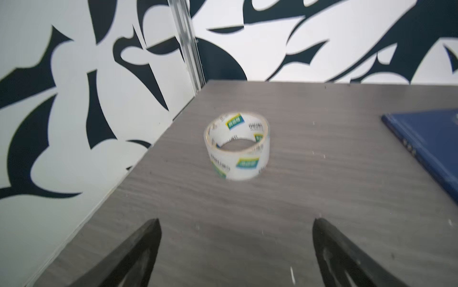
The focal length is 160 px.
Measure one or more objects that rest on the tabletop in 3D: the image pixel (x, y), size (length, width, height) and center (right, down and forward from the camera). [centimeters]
clear tape roll: [246, 163]; [8.6, 8.6, 4.9]; [1.3, 0.2, 23.0] cm

